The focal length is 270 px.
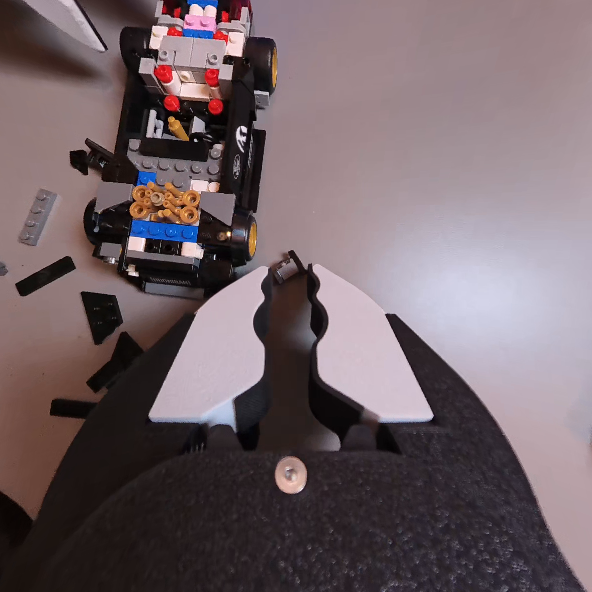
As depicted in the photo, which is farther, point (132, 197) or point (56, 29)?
point (56, 29)

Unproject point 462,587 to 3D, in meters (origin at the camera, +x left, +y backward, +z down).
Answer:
(-0.023, -0.040, 0.041)

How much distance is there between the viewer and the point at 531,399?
0.480 feet

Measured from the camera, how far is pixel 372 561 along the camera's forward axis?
1.65 inches

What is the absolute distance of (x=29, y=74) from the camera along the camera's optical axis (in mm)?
154

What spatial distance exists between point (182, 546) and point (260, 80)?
0.182m

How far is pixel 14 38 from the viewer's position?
0.510ft

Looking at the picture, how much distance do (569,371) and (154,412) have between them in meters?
0.197

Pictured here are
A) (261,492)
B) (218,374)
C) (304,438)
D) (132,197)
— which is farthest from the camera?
(304,438)

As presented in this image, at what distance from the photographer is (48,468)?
144mm

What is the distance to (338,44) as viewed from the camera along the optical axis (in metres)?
0.156

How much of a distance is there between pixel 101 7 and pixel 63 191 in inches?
4.64

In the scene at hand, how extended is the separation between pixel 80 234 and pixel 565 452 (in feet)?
0.941

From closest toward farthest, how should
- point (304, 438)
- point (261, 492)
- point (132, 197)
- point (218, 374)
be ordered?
point (261, 492) → point (218, 374) → point (132, 197) → point (304, 438)

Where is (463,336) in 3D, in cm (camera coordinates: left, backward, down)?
(-9.0, -14.8, 2.1)

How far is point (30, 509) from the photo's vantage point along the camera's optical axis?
0.467ft

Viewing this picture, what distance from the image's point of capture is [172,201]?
0.120m

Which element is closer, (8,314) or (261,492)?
(261,492)

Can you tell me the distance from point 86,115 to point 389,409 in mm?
218

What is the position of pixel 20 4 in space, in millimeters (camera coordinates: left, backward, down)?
(171, -156, -181)

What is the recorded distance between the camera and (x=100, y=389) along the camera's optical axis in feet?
0.472

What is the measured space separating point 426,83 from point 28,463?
1.004 feet
